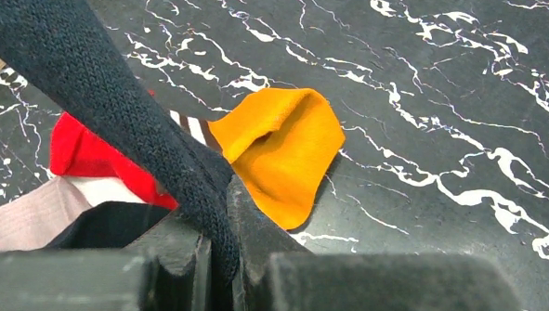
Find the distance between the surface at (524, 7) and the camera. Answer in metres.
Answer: approximately 0.413 metres
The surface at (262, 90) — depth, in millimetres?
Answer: approximately 359 millimetres
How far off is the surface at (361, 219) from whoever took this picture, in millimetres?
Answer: approximately 331 millimetres
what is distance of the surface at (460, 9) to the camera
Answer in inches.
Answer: approximately 16.2 inches
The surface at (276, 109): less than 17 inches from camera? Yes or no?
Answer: yes
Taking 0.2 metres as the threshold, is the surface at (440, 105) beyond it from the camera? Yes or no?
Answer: yes
